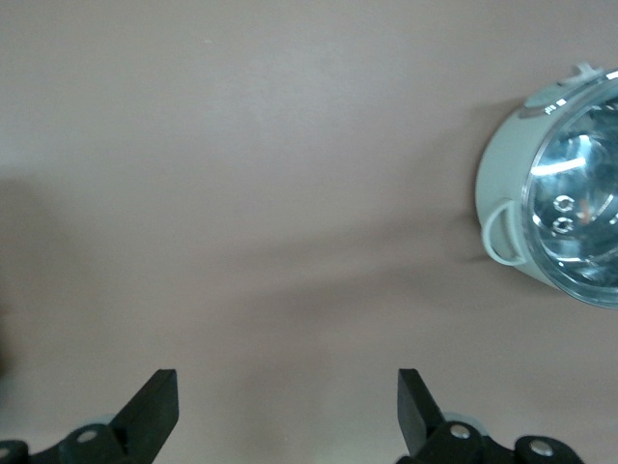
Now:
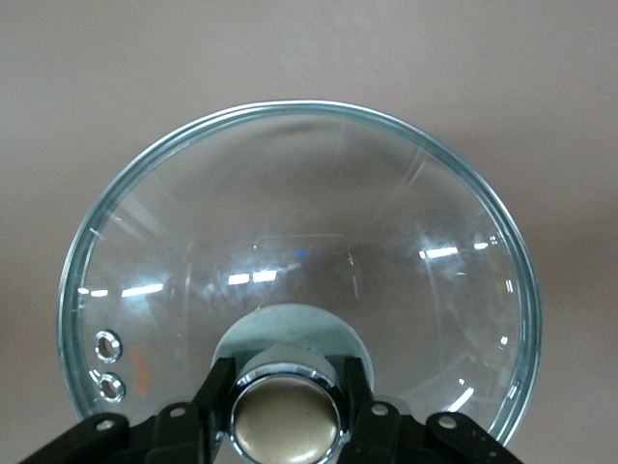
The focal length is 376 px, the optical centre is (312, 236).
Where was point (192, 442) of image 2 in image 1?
on the gripper
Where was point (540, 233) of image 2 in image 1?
[391, 166]
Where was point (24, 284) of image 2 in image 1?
[101, 225]
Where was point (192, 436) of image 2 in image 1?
on the gripper
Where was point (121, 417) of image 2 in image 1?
on the gripper
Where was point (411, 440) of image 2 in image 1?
on the gripper
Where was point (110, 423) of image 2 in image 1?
on the gripper
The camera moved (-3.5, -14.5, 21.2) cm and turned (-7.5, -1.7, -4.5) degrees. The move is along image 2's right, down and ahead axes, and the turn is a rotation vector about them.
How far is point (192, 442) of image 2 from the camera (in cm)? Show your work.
Same point in image 1: it moves with the camera, so can't triangulate
Depth by eye ≈ 9.4 cm
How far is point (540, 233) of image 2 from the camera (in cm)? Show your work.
Same point in image 1: (391, 166)
Lens distortion: small
Corrected for the turn = (391, 166) rotated by (7.5, 1.7, 4.5) degrees = (413, 120)
Disparity in x = 413 - 540 = -127 px
Pixels from centre = 413 - 312 = 101 px
Depth = (focal length * move right - pixels from centre * move ahead) / disparity = (376 * (-3.5) - 101 * 21.2) / (-127) = (-1316 - 2141.2) / (-127) = -3457.2 / (-127) = 27.2 cm
